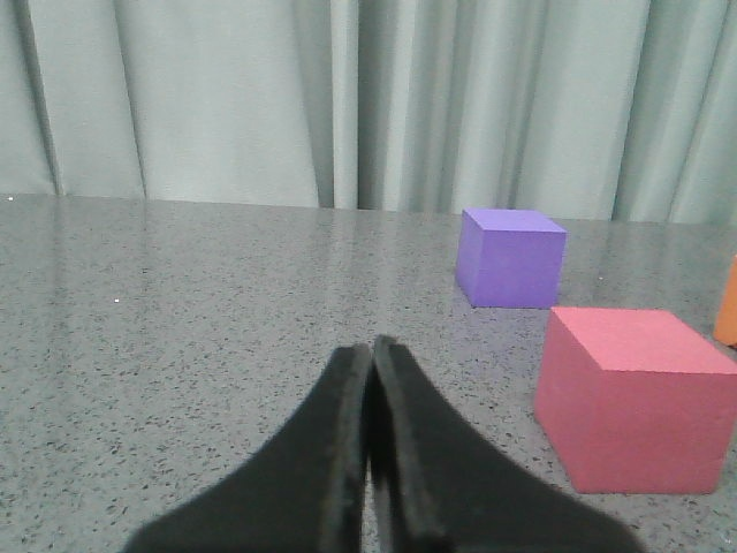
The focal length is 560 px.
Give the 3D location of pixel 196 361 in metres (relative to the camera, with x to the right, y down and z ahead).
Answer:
(-0.097, 0.062, 0.319)

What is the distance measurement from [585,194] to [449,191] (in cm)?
16.0

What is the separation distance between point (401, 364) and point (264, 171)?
1.854 ft

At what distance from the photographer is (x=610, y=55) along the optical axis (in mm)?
627

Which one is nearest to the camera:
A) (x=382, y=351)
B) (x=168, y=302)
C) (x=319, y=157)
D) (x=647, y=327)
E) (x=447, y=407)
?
(x=447, y=407)

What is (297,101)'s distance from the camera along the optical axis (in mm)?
624

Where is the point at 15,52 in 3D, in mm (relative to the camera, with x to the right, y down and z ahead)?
(-368, -206, 591)

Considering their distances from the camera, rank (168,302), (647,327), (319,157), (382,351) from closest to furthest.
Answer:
1. (382,351)
2. (647,327)
3. (168,302)
4. (319,157)

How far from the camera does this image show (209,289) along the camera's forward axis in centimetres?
41.6

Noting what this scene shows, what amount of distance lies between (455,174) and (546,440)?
0.458 m

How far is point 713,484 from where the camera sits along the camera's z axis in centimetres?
23.9

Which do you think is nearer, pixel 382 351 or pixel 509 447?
pixel 382 351

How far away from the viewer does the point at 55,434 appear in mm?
254

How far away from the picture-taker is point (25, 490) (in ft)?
0.726

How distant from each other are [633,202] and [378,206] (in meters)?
0.312

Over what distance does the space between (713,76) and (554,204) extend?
220 millimetres

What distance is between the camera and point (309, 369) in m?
0.318

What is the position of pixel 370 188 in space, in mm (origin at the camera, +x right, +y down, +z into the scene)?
(1, -76, 684)

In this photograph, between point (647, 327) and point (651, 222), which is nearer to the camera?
point (647, 327)

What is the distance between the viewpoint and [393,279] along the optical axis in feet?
1.504

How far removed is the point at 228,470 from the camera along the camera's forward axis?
0.237m

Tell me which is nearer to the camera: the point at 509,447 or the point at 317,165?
the point at 509,447

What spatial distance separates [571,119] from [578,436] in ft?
1.633
